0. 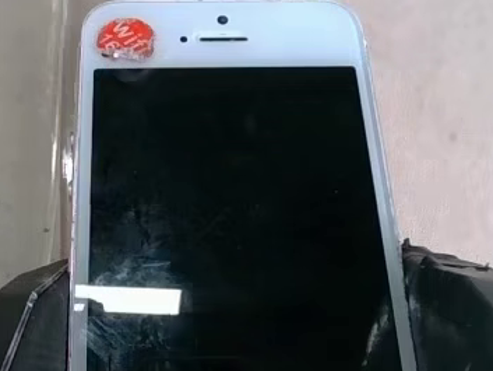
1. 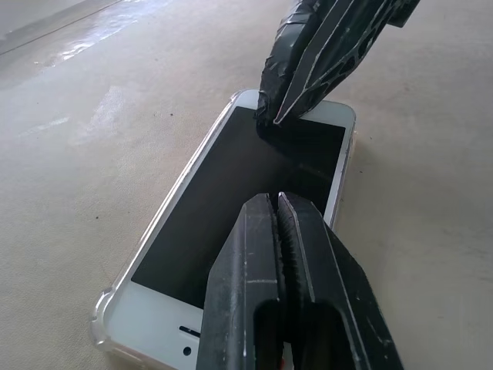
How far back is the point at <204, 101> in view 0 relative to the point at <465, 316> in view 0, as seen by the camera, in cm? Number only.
2.5
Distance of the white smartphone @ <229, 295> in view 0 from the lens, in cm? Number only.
8.9
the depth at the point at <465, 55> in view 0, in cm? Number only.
14.5
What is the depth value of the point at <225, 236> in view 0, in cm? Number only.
9.3
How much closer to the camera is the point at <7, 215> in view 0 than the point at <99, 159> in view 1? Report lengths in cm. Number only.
2.8
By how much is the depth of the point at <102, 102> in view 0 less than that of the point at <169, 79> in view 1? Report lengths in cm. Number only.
6.5
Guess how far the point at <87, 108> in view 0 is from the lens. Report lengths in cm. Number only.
9.9
